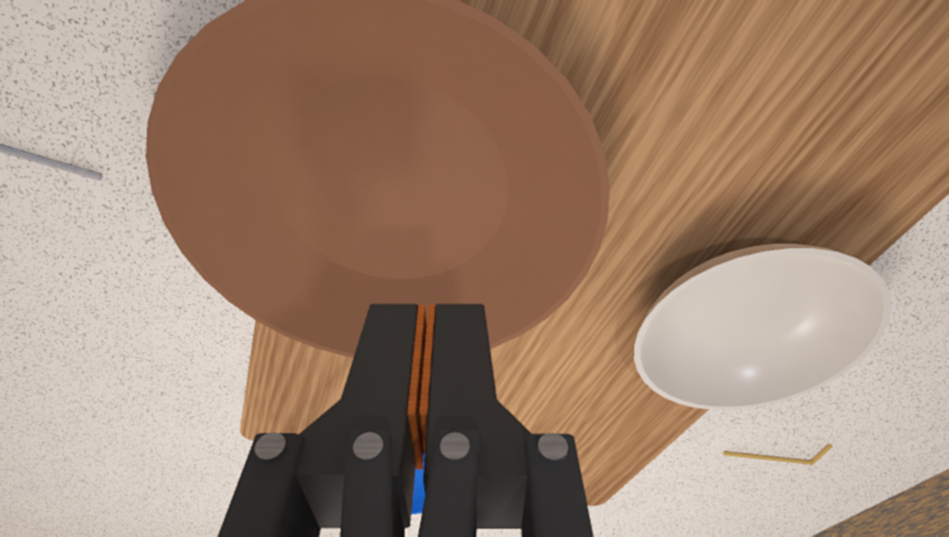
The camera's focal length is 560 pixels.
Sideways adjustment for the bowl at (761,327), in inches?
right by 6.2 inches
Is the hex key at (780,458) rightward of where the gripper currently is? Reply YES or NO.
YES
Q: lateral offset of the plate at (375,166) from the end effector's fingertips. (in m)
left by 0.031 metres
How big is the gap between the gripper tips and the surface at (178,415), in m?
around 0.314 metres
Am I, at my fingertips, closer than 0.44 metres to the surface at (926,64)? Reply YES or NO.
YES
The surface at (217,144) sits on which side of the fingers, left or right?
left
